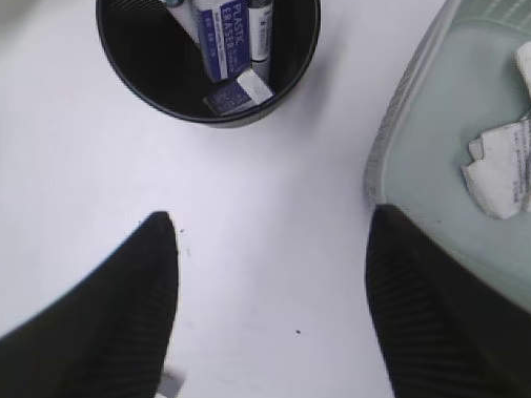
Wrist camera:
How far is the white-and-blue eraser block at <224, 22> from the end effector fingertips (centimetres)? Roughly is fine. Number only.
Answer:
11
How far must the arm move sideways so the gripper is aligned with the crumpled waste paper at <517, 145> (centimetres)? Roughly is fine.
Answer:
right by 13
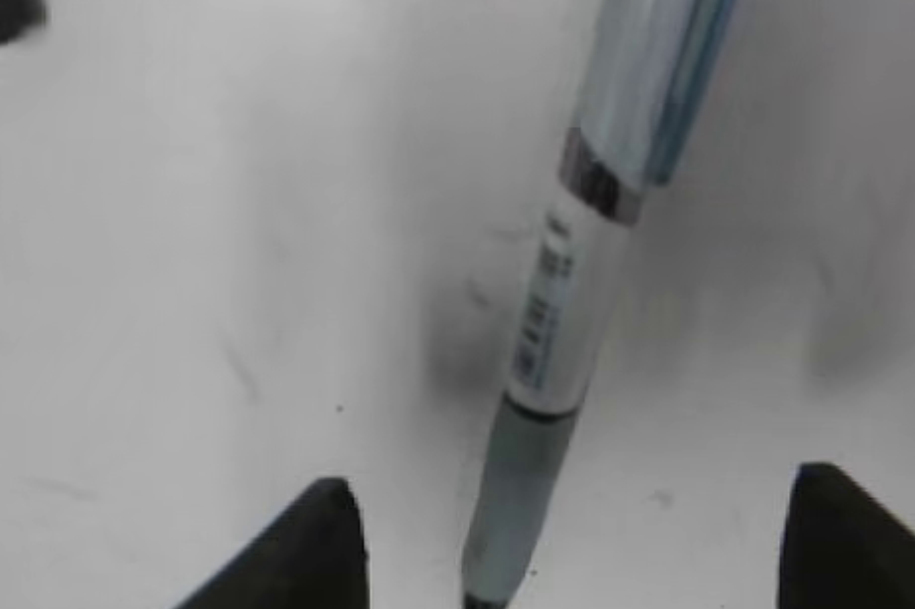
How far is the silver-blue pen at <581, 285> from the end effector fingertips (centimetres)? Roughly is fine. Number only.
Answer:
3
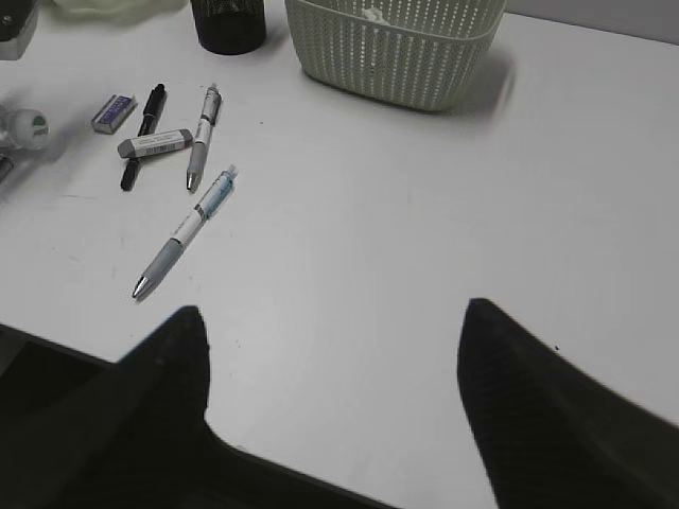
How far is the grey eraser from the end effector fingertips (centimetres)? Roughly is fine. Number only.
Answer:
39
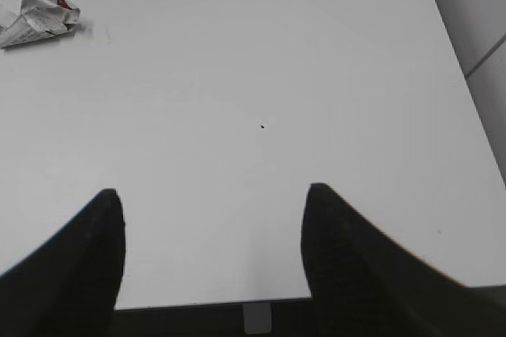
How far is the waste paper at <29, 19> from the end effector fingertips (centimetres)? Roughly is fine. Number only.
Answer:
32
